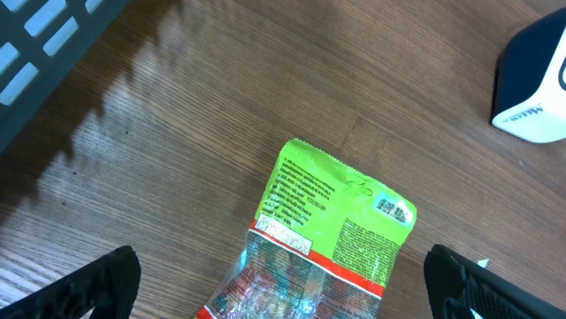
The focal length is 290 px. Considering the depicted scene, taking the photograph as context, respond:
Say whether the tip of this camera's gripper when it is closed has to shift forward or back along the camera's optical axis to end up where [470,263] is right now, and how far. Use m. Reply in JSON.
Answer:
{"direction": "back", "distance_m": 0.018}

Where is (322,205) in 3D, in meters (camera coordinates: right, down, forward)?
(0.031, 0.037, 0.237)

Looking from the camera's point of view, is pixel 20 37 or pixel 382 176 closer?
pixel 20 37

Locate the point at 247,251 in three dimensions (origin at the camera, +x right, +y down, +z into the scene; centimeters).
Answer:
(-2.8, 6.8, 21.4)

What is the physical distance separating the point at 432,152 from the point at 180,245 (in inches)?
10.04

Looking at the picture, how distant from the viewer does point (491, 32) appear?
35.6cm

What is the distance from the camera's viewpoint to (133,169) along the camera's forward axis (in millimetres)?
215

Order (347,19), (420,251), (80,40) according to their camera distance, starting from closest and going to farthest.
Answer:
(80,40), (420,251), (347,19)

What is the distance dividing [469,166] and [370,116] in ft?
0.417

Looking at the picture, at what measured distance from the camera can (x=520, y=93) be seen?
0.293 m

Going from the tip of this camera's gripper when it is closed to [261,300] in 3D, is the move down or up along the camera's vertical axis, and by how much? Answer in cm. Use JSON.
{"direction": "down", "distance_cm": 6.3}

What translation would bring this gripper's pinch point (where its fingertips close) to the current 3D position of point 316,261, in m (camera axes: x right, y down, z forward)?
(0.026, 0.044, 0.125)

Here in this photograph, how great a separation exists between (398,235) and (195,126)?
0.199m

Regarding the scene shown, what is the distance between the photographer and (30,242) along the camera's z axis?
0.622ft

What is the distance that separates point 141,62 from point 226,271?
0.587ft

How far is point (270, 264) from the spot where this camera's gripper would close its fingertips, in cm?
11.8

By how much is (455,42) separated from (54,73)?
392 millimetres

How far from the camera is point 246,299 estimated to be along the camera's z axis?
0.195 metres

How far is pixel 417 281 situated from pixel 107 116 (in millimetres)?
302

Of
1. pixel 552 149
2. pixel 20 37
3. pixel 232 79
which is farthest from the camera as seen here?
pixel 552 149

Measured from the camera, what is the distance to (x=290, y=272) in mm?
209

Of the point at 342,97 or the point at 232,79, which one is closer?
the point at 232,79

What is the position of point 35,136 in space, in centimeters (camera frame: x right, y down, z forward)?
(-17.5, -1.6, 20.0)

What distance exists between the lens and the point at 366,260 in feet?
0.771

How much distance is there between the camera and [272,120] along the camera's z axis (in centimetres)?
25.3

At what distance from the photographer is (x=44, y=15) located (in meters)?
0.146

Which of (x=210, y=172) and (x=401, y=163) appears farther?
(x=401, y=163)
